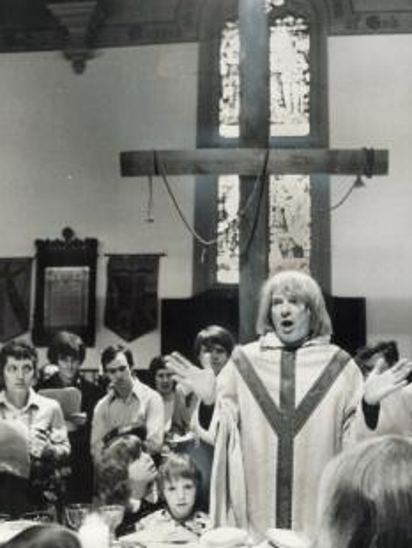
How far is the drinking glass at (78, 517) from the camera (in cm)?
215.8
